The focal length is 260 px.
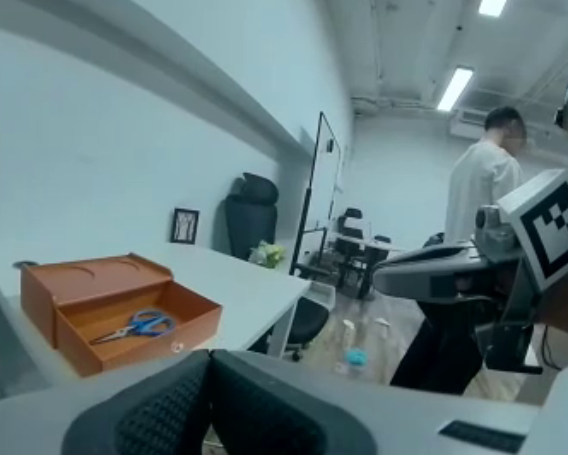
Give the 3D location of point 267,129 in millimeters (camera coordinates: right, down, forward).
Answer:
(-97, -716, 1838)

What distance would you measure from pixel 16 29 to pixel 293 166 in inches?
95.53

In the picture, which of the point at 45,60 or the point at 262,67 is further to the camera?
the point at 262,67

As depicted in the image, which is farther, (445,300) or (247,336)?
(247,336)

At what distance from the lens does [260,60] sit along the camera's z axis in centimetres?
129.4

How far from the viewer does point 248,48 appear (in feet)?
3.774

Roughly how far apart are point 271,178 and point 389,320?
8.017 feet

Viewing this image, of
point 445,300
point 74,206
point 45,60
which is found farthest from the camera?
point 74,206

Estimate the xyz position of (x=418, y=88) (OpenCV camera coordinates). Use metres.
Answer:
(2.608, -2.529, 4.519)

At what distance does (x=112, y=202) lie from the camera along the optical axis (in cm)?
76.9

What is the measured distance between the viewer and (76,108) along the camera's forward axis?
22.21 inches

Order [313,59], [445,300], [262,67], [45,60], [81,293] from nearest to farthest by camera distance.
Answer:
[445,300] → [81,293] → [45,60] → [262,67] → [313,59]

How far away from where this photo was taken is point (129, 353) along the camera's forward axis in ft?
0.802

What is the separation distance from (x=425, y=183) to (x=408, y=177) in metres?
0.379

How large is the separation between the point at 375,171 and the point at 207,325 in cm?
593.0

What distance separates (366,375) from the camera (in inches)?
75.69

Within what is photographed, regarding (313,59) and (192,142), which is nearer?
(192,142)

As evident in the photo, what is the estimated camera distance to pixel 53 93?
1.593ft

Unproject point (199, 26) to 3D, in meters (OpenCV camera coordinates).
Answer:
(-0.269, -0.755, 0.785)

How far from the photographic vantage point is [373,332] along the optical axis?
280.9 cm

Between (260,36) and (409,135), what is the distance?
5.219m

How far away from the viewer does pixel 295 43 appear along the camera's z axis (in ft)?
5.800

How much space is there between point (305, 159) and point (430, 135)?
4.030m
